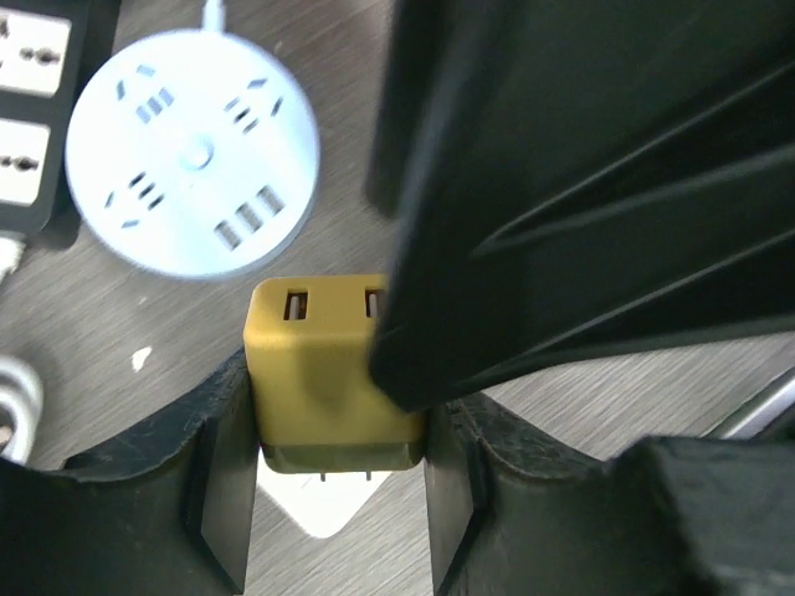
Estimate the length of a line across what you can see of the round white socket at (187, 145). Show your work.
Actual size ≈ 11.0 cm
Edge pixels: (131, 44), (255, 268)
Size in the image = √((255 - 131)² + (268 - 44)²) = 256 px
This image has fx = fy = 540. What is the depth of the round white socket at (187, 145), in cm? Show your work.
Distance = focal length · actual size / size in the image = 540 · 11.0 / 256 = 23.2 cm
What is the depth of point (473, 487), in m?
0.079
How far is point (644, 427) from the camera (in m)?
0.272
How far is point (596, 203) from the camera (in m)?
0.062
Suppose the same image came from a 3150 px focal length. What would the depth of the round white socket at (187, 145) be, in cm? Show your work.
Distance = focal length · actual size / size in the image = 3150 · 11.0 / 256 = 135.4 cm
